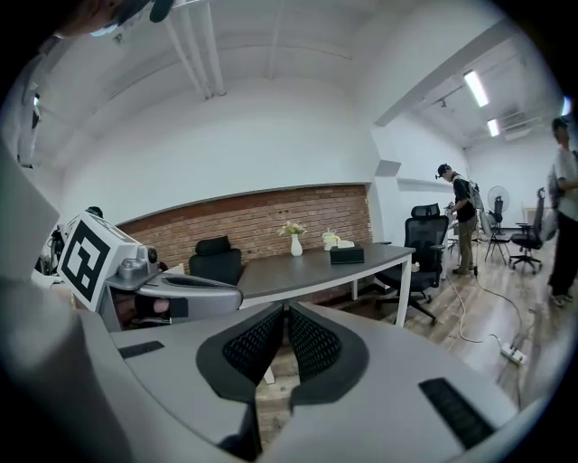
Q: which one is more distant the surface at (380,206) or the surface at (232,150)
Answer in a sentence.
A: The surface at (380,206) sits farther back.
Q: How far away from the viewer does the surface at (252,112) sit? Tell me briefly.
A: Roughly 1.21 metres.
Q: Looking at this photo, what's the depth of the surface at (314,111)? Tell me briefly.
A: Maybe 1.32 metres.
Q: Please give distance of the surface at (380,206) from the surface at (232,150). Tell me briefly.
A: roughly 1.75 metres
Q: Distance of the surface at (261,117) from the lens? Tell me briefly.
A: 1.23 metres from the camera.
Q: distance camera the surface at (198,243)
Tell me briefly.
A: Close to 1.16 metres.
Q: Let me know the depth of the surface at (274,151). Tell me briefly.
A: Roughly 1.26 metres from the viewpoint.
